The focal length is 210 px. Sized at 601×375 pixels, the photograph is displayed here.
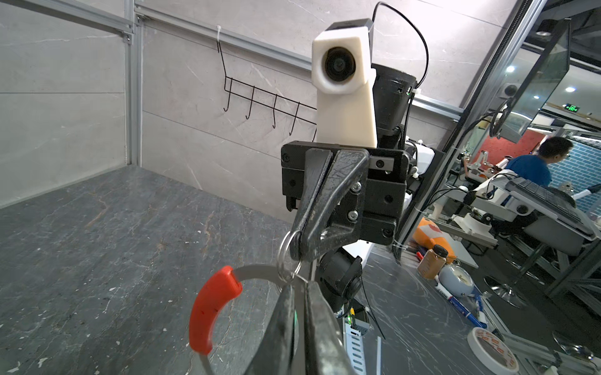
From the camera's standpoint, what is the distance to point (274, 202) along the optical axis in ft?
2.615

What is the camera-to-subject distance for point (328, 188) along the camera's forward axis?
0.123m

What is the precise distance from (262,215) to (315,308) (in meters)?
0.669

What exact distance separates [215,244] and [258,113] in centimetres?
40.0

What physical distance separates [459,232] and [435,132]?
2.283 feet

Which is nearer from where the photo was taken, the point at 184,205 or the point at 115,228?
the point at 115,228

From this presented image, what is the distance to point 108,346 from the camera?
32.2 centimetres

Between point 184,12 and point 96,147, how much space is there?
479mm

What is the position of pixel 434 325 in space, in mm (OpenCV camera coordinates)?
(341, 352, 535)

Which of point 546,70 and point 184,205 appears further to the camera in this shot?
point 184,205

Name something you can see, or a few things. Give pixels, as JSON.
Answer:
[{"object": "red-sleeved grey wire keyring", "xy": [212, 308]}, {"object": "blue shirt", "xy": [533, 169]}, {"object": "small silver split ring", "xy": [282, 256]}]

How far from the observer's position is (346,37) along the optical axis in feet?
0.388

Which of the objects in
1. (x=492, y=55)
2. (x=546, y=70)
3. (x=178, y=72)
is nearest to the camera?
(x=546, y=70)

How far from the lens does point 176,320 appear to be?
379 mm

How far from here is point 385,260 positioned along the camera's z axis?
27.91 inches

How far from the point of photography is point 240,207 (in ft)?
2.398

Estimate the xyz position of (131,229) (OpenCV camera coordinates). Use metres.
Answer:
(-0.416, 0.121, 0.519)

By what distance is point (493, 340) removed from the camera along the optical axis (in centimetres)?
52.0
